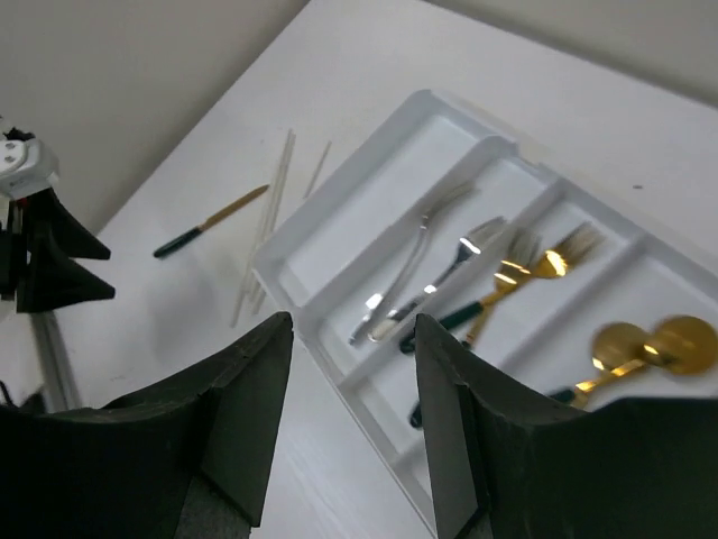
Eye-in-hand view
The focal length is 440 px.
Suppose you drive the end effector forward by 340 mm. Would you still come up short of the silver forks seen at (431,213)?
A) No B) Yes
A

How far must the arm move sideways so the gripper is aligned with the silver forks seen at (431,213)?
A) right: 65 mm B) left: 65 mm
A

